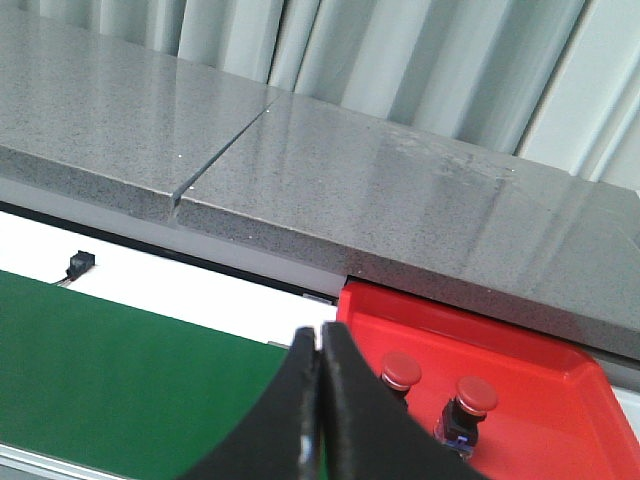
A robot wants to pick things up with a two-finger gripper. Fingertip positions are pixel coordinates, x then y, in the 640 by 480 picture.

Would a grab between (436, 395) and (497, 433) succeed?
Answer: Yes

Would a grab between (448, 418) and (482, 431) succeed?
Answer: No

